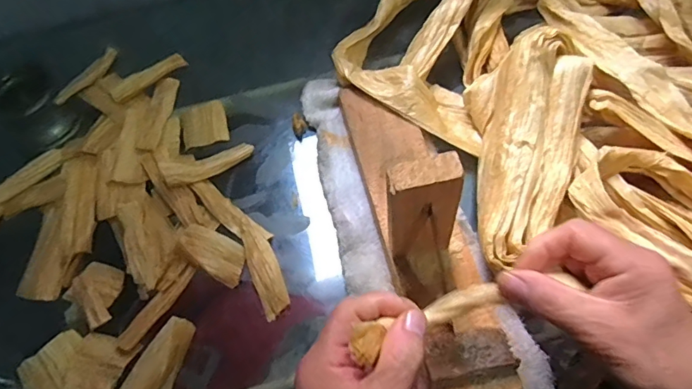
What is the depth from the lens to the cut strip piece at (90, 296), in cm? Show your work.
Opposite edges: (98, 261), (73, 327)
Actual size across the line of sight ≈ 5.4 cm
Size in the image = √((98 - 73)² + (327 - 261)²) = 71 px
Focal length ≈ 480 px
Depth = focal length × actual size / size in the image = 480 × 5.4 / 71 = 36.5 cm
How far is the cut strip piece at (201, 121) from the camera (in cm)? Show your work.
Opposite edges: (181, 130), (227, 119)
Actual size across the line of sight ≈ 4.4 cm
Size in the image = √((227 - 181)² + (130 - 119)²) = 47 px
Depth = focal length × actual size / size in the image = 480 × 4.4 / 47 = 44.9 cm
